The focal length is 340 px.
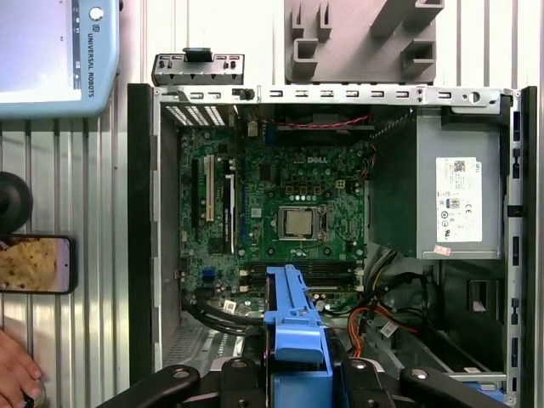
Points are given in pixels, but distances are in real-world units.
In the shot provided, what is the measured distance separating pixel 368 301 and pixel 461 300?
10.9cm

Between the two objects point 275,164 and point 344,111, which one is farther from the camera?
point 275,164

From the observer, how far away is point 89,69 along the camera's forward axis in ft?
1.361

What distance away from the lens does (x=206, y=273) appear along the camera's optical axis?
0.435 m

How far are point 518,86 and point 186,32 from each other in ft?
1.537

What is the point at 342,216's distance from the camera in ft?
1.464

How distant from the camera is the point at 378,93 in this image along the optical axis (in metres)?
0.290

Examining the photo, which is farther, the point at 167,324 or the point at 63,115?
the point at 63,115

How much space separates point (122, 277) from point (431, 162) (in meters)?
0.407

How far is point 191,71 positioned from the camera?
32.4 centimetres

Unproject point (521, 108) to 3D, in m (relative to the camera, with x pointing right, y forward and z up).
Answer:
(0.223, 0.298, 0.089)

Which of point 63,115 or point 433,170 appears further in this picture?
point 63,115

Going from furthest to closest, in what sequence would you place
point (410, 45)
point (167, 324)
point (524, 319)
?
1. point (410, 45)
2. point (167, 324)
3. point (524, 319)

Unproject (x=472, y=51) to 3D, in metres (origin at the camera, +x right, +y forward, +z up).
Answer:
(0.280, 0.466, 0.220)

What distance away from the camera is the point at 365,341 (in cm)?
42.4

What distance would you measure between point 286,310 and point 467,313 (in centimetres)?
33.2

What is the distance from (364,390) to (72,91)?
470 mm

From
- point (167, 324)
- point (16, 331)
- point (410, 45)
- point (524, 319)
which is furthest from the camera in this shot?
point (16, 331)

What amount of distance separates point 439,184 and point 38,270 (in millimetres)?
498

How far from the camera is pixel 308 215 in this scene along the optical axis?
1.443 ft

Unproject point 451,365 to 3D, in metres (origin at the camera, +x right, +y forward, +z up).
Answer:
(0.179, 0.331, -0.157)

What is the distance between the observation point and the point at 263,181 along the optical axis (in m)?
0.444

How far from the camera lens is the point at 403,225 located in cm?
33.9
